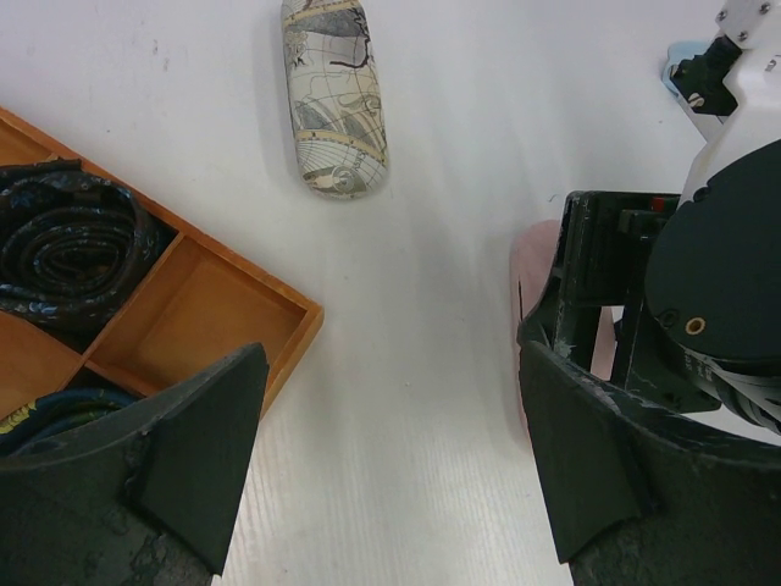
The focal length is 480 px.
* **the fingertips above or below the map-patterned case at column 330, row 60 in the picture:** Below
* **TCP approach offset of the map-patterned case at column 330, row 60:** 237 mm
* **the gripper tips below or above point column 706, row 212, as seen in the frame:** Below
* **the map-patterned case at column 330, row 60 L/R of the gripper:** Left
